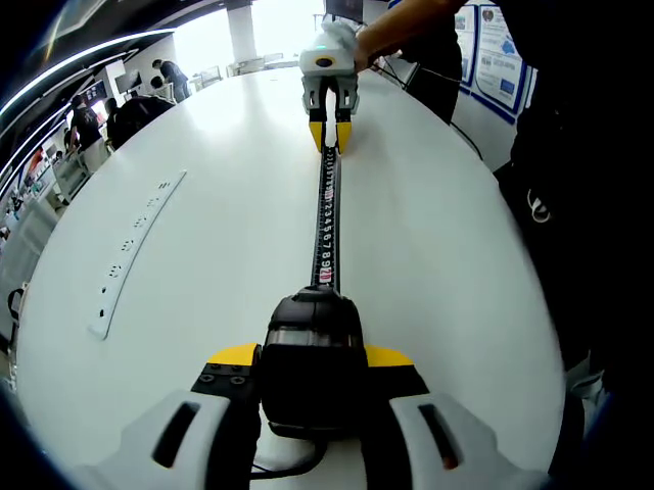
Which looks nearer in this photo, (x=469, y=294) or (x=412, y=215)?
(x=469, y=294)

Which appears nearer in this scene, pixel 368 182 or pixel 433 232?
pixel 433 232

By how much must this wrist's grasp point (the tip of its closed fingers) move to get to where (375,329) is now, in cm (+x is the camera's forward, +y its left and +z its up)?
(4.1, -4.1, -0.7)

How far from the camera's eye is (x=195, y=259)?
0.20 metres

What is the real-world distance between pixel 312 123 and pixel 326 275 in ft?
0.75

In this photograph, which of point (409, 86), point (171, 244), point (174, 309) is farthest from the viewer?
point (409, 86)

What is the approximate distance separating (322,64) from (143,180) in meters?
0.39

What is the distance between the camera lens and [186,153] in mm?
354

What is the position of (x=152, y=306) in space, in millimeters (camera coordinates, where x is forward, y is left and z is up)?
(164, 169, -62)

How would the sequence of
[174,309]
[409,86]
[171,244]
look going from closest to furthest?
[174,309] < [171,244] < [409,86]

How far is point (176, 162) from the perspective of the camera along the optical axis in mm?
333

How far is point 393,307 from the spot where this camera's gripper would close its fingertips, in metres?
0.08

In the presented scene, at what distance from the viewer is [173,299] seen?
17.0 cm

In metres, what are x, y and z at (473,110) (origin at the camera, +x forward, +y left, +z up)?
(1.397, -1.543, 1.350)

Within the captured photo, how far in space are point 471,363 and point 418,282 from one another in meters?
0.10

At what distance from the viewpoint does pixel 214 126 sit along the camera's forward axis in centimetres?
43.8

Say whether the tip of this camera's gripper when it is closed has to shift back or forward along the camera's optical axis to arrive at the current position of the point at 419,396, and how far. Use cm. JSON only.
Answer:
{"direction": "back", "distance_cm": 5.9}

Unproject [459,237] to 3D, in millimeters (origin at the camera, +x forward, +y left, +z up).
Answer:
(210, -162, 10)

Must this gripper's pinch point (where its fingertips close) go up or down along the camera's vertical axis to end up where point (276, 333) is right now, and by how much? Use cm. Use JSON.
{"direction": "up", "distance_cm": 2.4}

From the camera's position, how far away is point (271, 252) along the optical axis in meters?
0.20

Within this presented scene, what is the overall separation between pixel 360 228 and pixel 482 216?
0.606ft

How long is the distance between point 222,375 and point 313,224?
17.3 centimetres

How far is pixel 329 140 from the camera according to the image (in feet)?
1.12

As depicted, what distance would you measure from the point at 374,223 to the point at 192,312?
202mm

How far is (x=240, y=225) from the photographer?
0.22 m

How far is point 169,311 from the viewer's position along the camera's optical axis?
0.533ft
